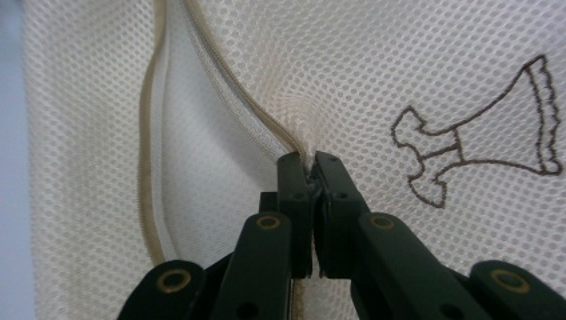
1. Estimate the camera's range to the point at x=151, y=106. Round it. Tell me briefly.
The point at x=151, y=106 sits 6in from the camera.
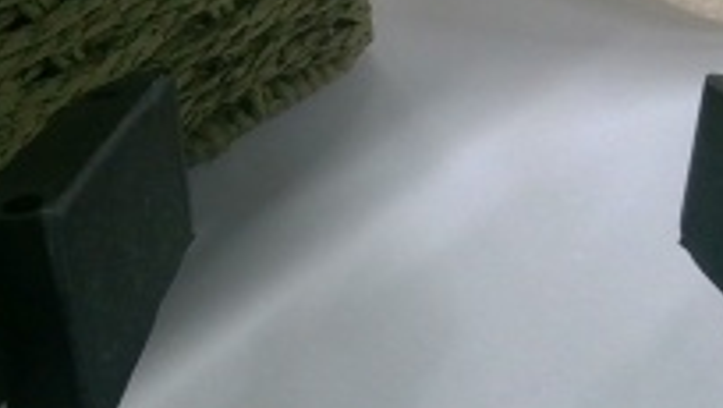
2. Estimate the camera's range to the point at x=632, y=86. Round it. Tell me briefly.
The point at x=632, y=86 sits 6in from the camera.
